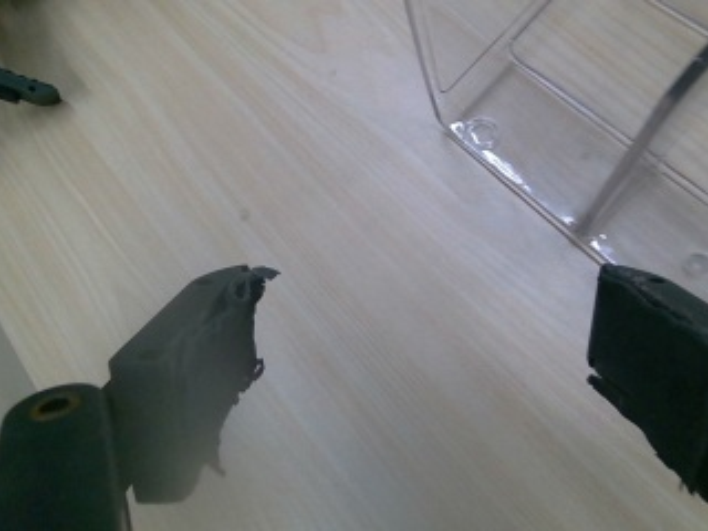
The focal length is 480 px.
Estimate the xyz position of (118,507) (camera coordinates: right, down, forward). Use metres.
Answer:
(-0.024, 0.025, 0.050)

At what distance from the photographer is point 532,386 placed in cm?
19.2

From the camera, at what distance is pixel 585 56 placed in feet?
0.674

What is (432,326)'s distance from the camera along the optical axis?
0.683 ft

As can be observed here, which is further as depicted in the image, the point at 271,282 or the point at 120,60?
the point at 120,60

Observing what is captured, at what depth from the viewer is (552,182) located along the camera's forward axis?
202 mm

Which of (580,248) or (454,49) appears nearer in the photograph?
(580,248)

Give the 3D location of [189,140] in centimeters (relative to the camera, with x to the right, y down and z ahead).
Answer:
(-8.9, -6.8, 26.6)

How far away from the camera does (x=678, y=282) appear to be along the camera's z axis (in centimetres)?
18.1

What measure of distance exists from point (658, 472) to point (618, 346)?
0.422 ft

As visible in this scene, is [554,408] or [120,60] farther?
[120,60]

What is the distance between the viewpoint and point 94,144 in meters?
0.288

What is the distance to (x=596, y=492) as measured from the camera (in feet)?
0.587

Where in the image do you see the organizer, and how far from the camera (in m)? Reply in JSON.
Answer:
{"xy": [640, 122], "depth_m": 0.194}

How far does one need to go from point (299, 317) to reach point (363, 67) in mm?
127

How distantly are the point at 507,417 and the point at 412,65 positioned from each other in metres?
0.167

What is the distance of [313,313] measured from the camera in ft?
0.744

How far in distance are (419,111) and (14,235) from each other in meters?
0.249
